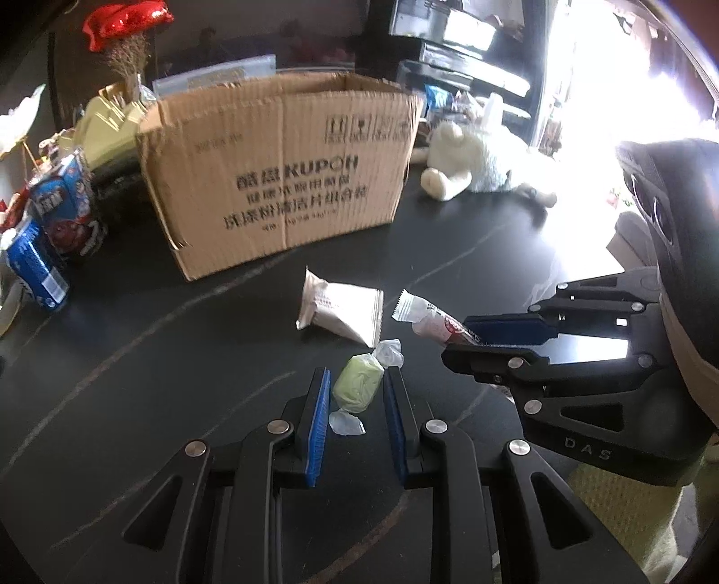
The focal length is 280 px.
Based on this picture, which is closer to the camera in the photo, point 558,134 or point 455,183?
point 455,183

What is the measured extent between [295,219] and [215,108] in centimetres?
17.4

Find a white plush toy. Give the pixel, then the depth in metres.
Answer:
(477,164), 0.350 metres

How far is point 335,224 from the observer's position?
0.268 metres

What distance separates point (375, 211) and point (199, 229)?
17.6 centimetres

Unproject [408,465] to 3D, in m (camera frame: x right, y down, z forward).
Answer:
(0.014, 0.044, 0.066)

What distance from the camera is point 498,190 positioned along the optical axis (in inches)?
16.00

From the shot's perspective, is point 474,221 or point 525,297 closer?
point 525,297

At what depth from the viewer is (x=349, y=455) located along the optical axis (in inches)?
6.41

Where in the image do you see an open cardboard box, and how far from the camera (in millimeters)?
(279,175), 195 millimeters

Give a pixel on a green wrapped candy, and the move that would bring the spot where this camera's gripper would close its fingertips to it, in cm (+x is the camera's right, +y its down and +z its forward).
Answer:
(358, 389), offset (0.1, 0.2, -1.3)

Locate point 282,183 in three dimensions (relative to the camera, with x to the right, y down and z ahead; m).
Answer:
(-0.059, -0.098, 0.202)

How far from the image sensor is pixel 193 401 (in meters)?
0.168

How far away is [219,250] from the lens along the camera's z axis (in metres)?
0.220

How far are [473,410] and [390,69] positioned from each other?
1708 mm

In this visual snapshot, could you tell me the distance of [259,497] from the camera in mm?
49

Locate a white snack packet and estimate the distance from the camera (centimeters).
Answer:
[344,310], 19.9 centimeters

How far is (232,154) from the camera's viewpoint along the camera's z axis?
0.161 meters

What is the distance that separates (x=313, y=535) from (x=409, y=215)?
13.25 inches

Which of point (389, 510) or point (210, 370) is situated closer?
point (389, 510)

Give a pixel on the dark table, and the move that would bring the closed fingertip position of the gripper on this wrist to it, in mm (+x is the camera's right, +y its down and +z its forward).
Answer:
[135,337], offset (-196, -6, 57)

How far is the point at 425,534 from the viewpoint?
5.19 inches
